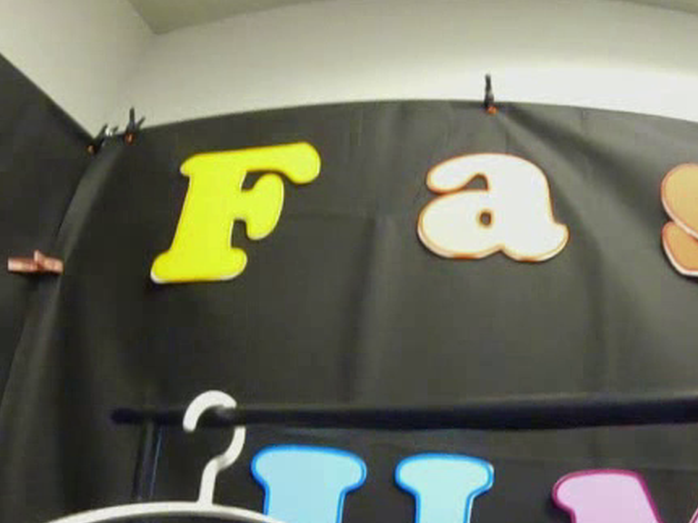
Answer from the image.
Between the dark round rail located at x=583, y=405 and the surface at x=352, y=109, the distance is 1.001 metres.
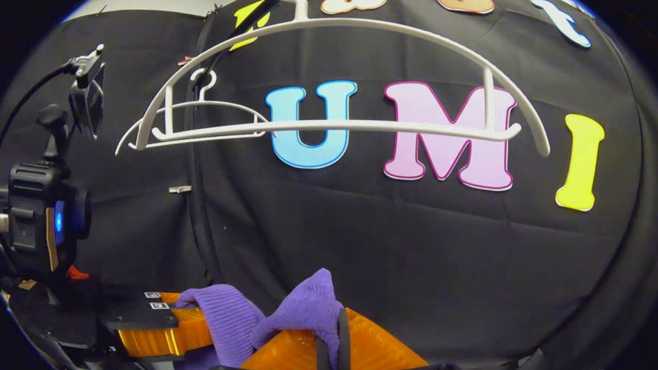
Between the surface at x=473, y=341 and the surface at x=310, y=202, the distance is 0.701 metres.
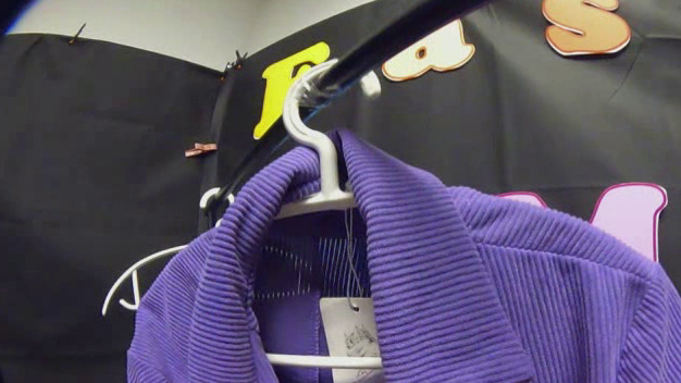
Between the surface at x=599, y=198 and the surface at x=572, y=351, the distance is 0.477 metres.
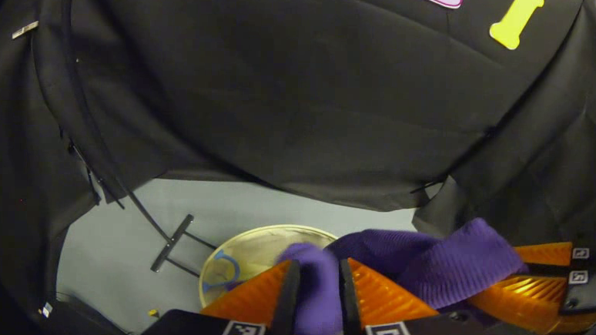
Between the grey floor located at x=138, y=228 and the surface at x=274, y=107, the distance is 0.648 metres.
